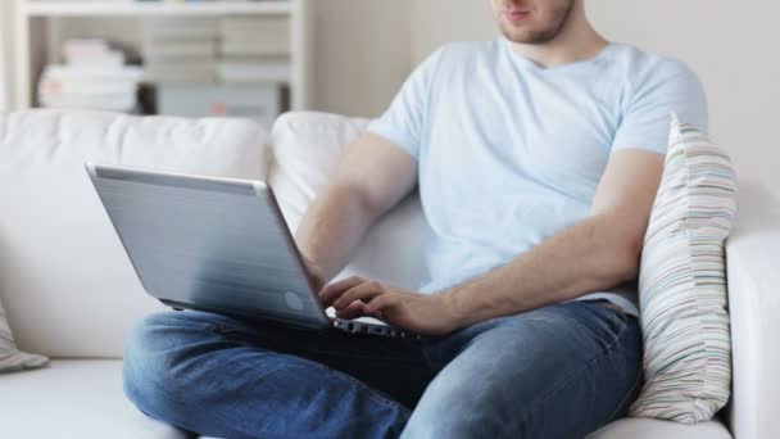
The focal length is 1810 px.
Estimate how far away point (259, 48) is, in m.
4.197
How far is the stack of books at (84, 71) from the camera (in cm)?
422.6
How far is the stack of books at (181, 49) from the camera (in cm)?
421.3
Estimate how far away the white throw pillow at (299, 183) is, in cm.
264.6
